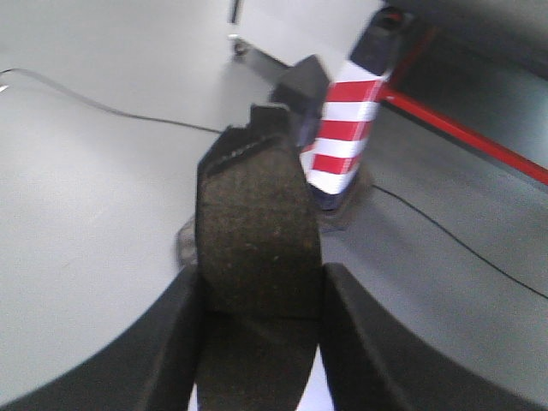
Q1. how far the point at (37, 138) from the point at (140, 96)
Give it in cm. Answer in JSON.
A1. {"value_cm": 40.8}

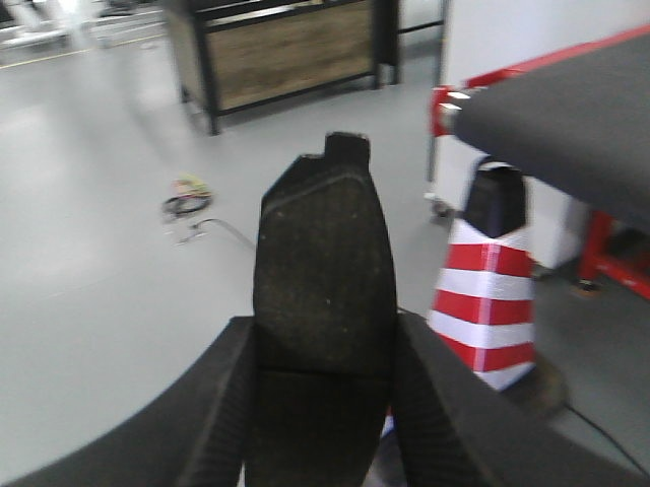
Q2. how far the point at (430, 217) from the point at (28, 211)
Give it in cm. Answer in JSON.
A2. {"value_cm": 179.6}

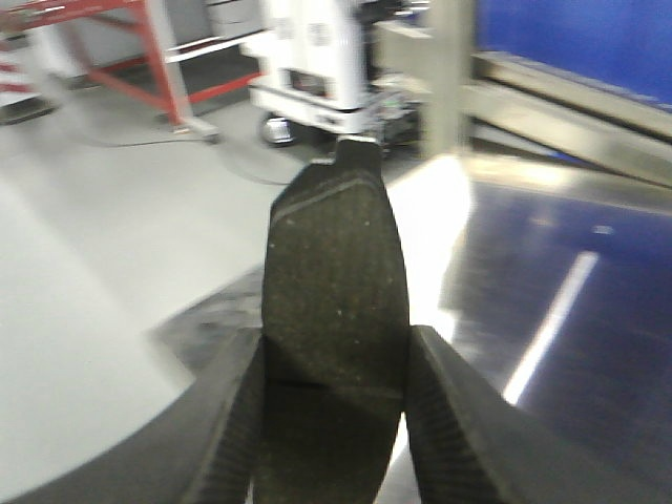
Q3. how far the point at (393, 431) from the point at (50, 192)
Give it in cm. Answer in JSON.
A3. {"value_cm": 284.5}

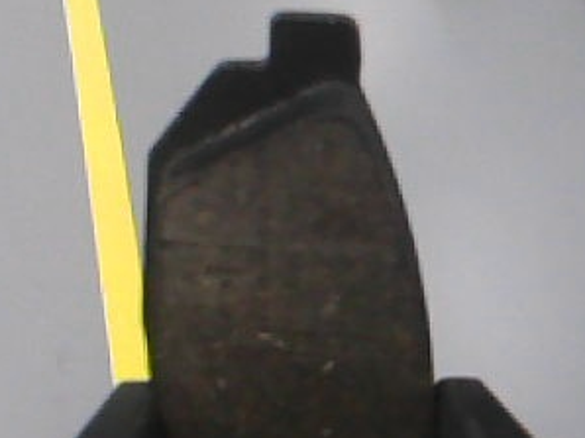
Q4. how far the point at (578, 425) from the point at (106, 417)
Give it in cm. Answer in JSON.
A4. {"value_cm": 130.5}

